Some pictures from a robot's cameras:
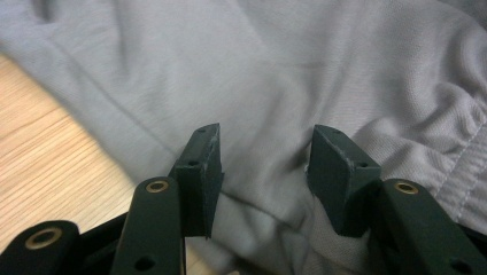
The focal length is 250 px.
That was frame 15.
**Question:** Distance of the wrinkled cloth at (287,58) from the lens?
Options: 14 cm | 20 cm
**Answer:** 14 cm

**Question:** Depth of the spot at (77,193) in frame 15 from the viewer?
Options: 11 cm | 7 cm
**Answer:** 11 cm

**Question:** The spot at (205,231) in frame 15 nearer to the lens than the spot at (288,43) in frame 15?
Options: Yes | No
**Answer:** Yes

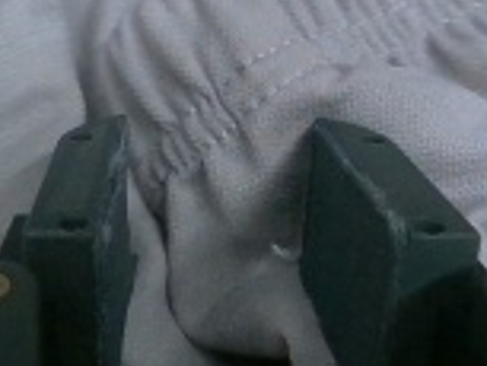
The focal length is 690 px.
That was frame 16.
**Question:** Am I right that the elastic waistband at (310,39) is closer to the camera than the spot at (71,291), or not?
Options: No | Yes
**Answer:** No

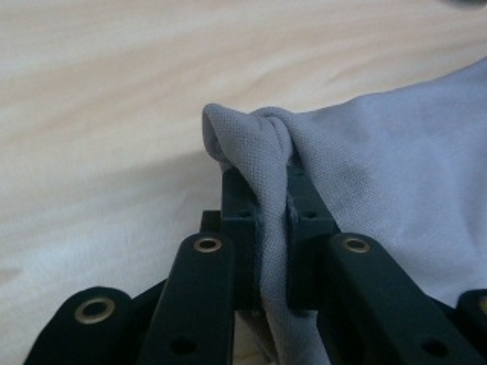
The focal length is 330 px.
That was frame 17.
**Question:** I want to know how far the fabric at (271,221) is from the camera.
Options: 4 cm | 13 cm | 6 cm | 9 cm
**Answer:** 9 cm

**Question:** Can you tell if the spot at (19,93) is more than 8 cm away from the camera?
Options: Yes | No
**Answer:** Yes

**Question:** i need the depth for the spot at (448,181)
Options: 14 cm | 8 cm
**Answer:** 14 cm

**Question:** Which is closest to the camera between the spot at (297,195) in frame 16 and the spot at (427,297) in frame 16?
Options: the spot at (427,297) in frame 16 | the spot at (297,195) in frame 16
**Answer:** the spot at (427,297) in frame 16

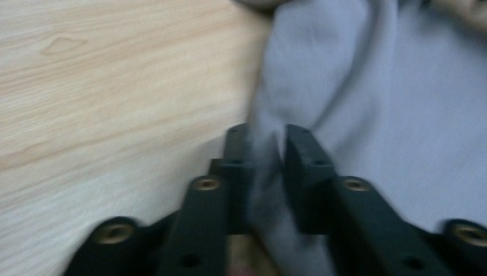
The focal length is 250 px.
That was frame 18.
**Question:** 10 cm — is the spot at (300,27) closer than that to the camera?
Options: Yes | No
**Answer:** No

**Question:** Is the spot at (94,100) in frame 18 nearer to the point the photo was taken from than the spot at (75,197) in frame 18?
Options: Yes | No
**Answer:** No

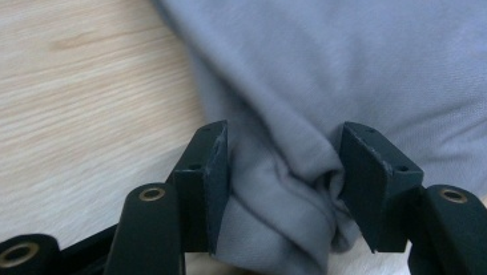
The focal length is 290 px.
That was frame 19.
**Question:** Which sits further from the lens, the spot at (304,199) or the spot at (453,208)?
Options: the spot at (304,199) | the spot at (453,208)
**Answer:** the spot at (304,199)

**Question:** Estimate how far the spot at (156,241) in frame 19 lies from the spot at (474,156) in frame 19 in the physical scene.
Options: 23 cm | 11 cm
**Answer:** 11 cm

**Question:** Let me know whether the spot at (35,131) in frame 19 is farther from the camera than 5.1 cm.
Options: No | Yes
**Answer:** Yes

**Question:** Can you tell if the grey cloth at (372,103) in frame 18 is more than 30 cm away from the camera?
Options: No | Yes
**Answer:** No

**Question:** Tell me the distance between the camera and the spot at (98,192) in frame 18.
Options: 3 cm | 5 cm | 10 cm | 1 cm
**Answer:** 10 cm

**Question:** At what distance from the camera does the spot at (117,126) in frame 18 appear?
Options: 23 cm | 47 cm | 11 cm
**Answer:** 11 cm

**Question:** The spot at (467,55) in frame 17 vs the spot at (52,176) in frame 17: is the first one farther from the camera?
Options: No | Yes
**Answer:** Yes

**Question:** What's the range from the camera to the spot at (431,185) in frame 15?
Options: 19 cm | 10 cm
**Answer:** 10 cm

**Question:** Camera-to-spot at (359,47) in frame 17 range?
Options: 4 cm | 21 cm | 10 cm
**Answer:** 21 cm

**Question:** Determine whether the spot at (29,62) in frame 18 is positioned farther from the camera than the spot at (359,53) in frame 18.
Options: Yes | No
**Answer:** No

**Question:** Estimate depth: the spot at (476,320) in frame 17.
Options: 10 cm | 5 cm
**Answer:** 5 cm

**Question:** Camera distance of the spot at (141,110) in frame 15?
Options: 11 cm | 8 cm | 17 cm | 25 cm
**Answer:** 11 cm

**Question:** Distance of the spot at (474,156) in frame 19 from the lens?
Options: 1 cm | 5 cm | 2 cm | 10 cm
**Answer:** 10 cm

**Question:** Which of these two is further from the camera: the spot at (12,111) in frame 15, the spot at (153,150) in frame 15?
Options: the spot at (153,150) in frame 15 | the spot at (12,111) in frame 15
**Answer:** the spot at (12,111) in frame 15

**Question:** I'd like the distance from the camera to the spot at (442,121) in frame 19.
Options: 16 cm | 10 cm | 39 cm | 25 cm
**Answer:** 10 cm

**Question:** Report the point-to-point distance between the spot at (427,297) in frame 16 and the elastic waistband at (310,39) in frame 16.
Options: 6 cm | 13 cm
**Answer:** 6 cm

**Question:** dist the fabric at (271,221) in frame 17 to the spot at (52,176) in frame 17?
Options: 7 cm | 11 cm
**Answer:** 11 cm

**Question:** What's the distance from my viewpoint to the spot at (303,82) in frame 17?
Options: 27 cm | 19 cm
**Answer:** 19 cm

